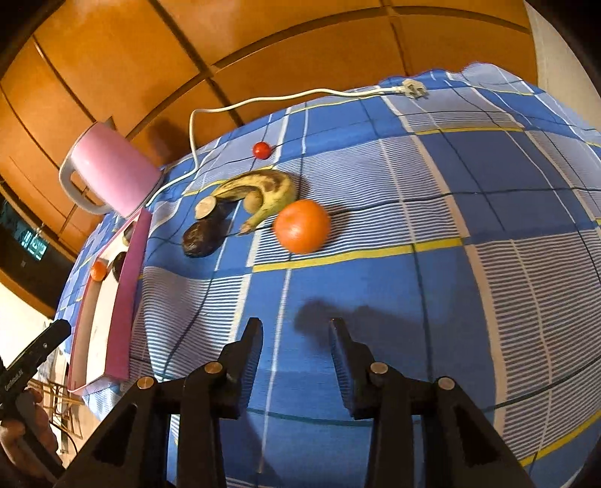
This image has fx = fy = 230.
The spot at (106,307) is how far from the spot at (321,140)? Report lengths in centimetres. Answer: 40.7
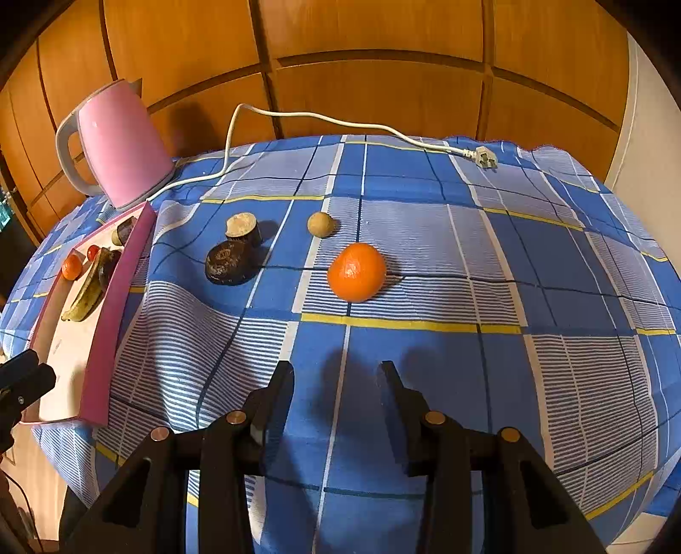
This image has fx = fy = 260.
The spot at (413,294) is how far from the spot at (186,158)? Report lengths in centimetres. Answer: 51.6
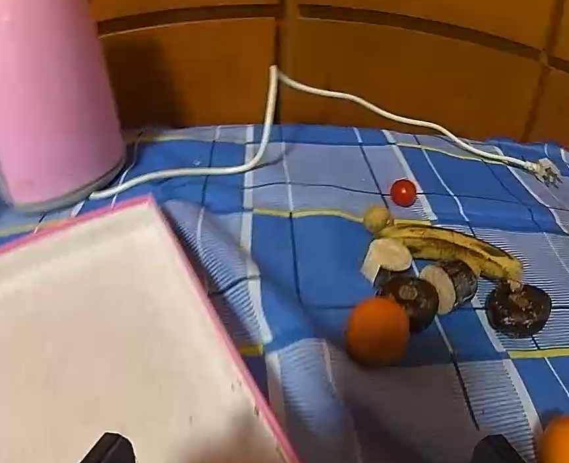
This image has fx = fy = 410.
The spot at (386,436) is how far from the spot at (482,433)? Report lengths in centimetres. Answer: 6.0
